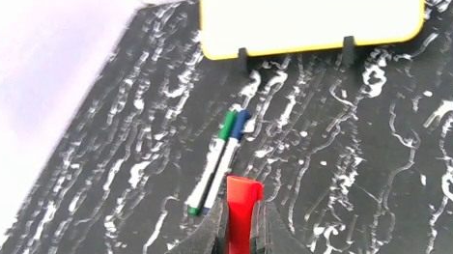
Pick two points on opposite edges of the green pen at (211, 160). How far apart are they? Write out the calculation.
Real size ≈ 14.2 cm
Edge pixels: (190, 214), (232, 111)
Apparent size = sqrt((232 - 190)^2 + (214 - 111)^2) = 111 px
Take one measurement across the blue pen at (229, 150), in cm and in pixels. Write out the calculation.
Real size ≈ 13.9 cm
Edge pixels: (205, 212), (246, 110)
Apparent size = sqrt((246 - 205)^2 + (212 - 110)^2) = 110 px
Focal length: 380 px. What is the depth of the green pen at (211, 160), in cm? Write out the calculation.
Depth = focal length * real size / apparent size = 380 * 14.2 / 111 = 48.6 cm
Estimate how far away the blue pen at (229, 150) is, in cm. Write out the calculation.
Depth = focal length * real size / apparent size = 380 * 13.9 / 110 = 48.0 cm
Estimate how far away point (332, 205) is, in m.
0.376
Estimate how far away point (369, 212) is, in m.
0.354
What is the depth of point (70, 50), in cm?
72.3
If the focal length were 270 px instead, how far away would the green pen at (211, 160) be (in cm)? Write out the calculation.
Depth = focal length * real size / apparent size = 270 * 14.2 / 111 = 34.5 cm
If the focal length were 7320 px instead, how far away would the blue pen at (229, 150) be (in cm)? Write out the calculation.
Depth = focal length * real size / apparent size = 7320 * 13.9 / 110 = 925.0 cm
